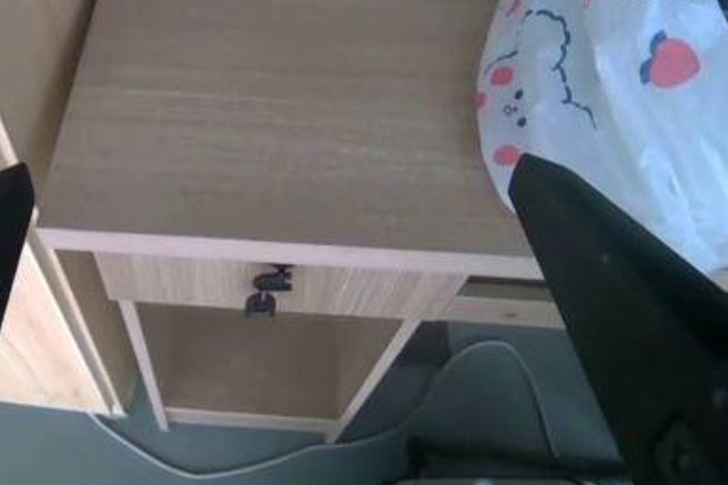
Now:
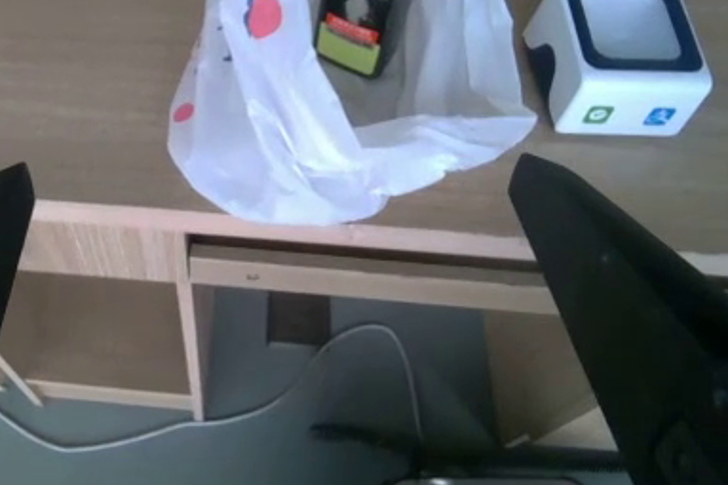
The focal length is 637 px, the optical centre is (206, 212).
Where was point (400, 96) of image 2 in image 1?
hidden
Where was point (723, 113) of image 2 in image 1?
out of view
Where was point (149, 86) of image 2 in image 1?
[426, 123]
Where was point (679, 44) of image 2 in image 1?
out of view
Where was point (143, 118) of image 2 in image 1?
[432, 158]
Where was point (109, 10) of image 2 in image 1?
[355, 41]
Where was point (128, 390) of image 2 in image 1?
[268, 416]
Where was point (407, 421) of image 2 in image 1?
[539, 438]
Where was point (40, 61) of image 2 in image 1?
[304, 97]
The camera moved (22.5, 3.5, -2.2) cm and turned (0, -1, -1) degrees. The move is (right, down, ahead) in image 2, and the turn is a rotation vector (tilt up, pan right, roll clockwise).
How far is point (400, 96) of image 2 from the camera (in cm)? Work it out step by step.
Match in image 1: hidden, so can't triangulate
Estimated depth ~ 49.8 cm
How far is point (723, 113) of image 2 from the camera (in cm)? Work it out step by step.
Match in image 1: out of view, so can't triangulate
Estimated depth ~ 50.0 cm
